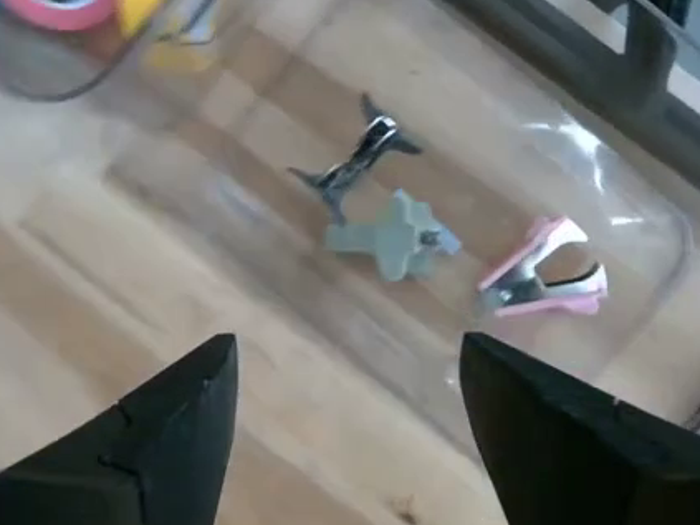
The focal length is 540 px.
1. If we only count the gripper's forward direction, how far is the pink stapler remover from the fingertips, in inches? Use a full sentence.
The pink stapler remover lies ahead of the gripper tips, along the gripper axis, by 6.2 inches.
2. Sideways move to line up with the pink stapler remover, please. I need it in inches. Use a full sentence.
The off-center distance of the pink stapler remover from the gripper centerline is 3.8 inches right.
